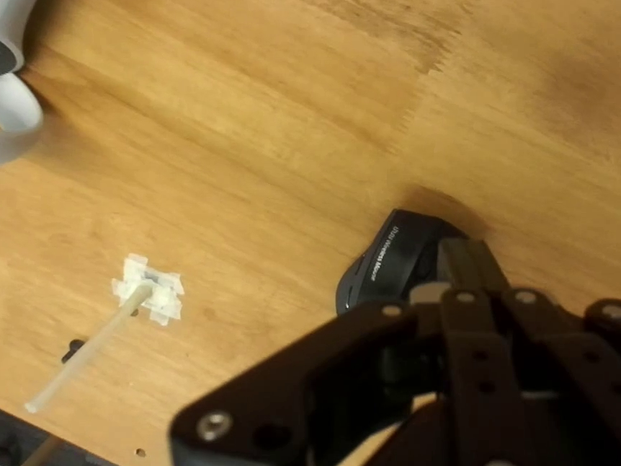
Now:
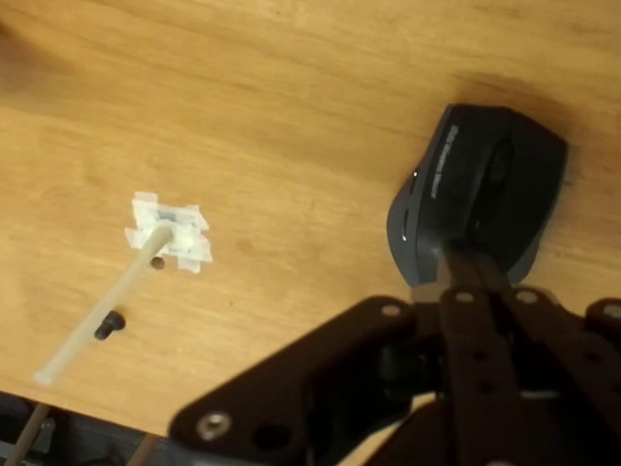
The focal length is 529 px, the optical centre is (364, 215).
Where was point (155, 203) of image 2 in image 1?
[144, 265]
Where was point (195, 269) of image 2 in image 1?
[163, 322]
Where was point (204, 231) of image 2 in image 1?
[179, 295]
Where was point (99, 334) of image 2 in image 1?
[64, 358]
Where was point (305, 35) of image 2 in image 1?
[295, 175]
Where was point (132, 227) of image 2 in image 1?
[118, 278]
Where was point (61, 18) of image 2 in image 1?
[107, 116]
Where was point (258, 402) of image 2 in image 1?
on the gripper
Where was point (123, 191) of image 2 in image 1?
[119, 250]
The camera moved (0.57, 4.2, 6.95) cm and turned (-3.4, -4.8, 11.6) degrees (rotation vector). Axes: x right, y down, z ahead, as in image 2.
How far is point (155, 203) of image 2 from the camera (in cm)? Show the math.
In image 1: (144, 265)
Lens distortion: small
With the camera's turn undone = (144, 265) rotated by (3.4, 4.8, -11.6) degrees = (206, 270)
Shift in y = 270 - 203 = 67 px
Pixels from centre = 270 - 215 = 55 px
Depth = (focal length × move down - pixels from centre × move ahead) / shift = (529 × 4.2 - 55 × 6.95) / 67 = (2221.8 - 382.25) / 67 = 1839.55 / 67 = 27.5 cm
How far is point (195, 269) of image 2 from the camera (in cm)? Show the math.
In image 1: (163, 322)
Lens distortion: small
With the camera's turn undone = (163, 322) rotated by (3.4, 4.8, -11.6) degrees = (235, 320)
Shift in y = 320 - 269 = 51 px
Pixels from centre = 320 - 215 = 105 px
Depth = (focal length × move down - pixels from centre × move ahead) / shift = (529 × 4.2 - 105 × 6.95) / 51 = (2221.8 - 729.75) / 51 = 1492.05 / 51 = 29.3 cm
